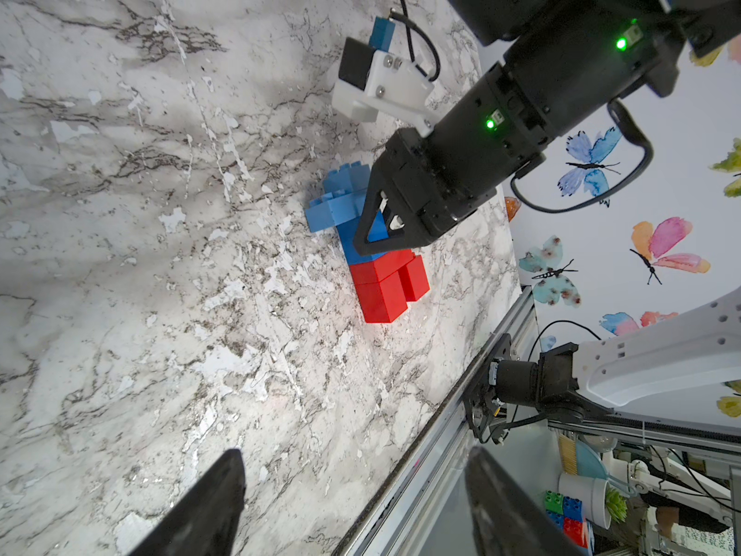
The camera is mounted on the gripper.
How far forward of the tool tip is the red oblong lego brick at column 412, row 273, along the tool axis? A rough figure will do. 22 centimetres
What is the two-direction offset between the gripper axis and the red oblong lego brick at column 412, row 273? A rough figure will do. Right 6 centimetres; down 4 centimetres
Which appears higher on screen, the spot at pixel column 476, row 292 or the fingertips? The spot at pixel column 476, row 292
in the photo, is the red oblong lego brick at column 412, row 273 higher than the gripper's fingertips Yes
